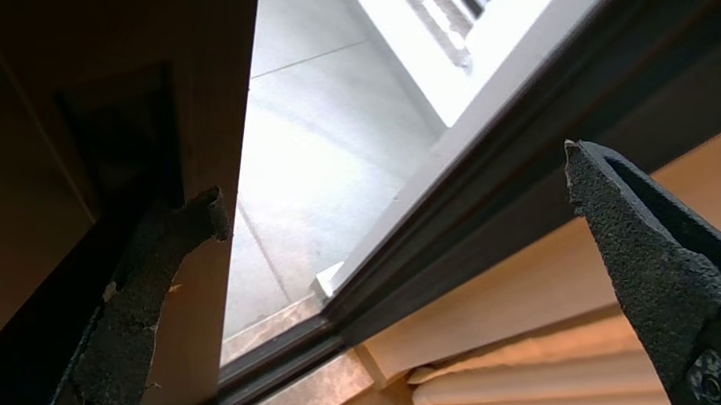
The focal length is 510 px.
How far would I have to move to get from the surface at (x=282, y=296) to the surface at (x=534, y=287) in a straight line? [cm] 76.1
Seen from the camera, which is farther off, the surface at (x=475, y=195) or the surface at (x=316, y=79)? surface at (x=316, y=79)
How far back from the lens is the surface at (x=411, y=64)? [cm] 146.2
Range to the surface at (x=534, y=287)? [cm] 58.1
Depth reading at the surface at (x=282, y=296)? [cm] 122.4
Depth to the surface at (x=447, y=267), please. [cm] 66.8
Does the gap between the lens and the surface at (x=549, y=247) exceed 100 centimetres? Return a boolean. False
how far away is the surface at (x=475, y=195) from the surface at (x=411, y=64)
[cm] 100.4
